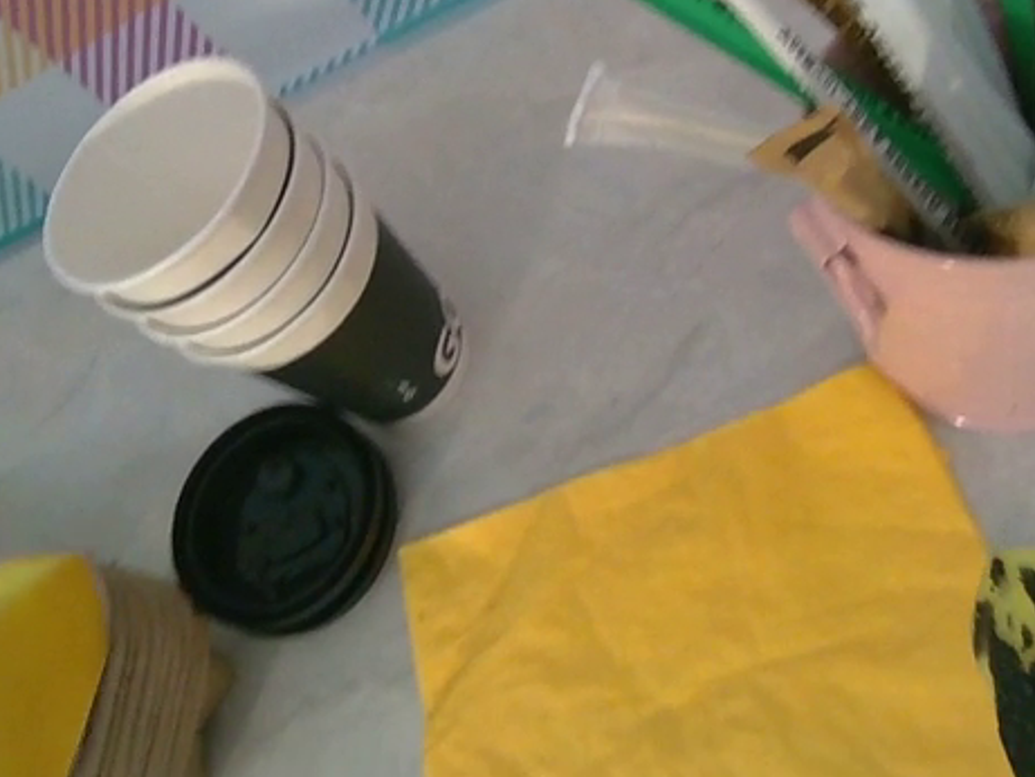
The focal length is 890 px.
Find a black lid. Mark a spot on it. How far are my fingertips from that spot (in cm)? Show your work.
Where the fingertips would meet: pixel (535, 598), depth ≈ 9.3 cm
Black lid: pixel (286, 519), depth ≈ 36.3 cm
Forward = object depth - fingertip depth = 36.3 - 9.3 = 27.0 cm
Right of the fingertips ≈ -9.9 cm
Down from the fingertips ≈ 7.0 cm
Distance = sqrt(forward^2 + right^2 + down^2) = sqrt(27.0^2 + (-9.9)^2 + 7.0^2) = 29.6 cm
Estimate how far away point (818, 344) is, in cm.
32.7
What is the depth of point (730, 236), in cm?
36.5
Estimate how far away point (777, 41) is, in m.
0.219
